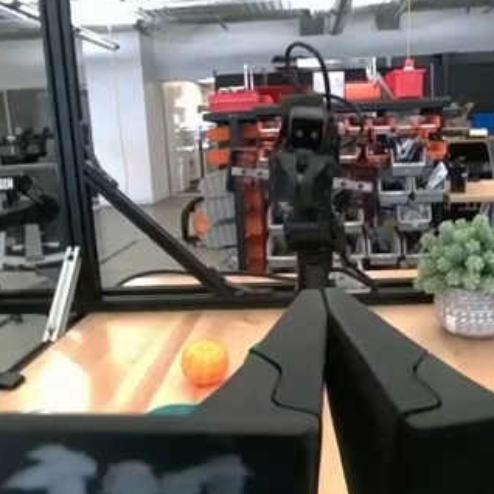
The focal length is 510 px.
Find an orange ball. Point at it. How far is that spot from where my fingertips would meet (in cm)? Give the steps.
Where the fingertips would meet: pixel (320, 308), depth: about 10.9 cm
Orange ball: pixel (204, 354), depth: about 53.3 cm
Ahead = object depth - fingertip depth = 53.3 - 10.9 = 42.4 cm
Right of the fingertips: about -8.1 cm
Down from the fingertips: about 12.2 cm
Total distance = sqrt(ahead^2 + right^2 + down^2) = sqrt(42.4^2 + (-8.1)^2 + 12.2^2) = 44.9 cm
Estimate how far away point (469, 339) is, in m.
0.611
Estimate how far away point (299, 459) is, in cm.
3.5
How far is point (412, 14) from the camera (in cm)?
448.9
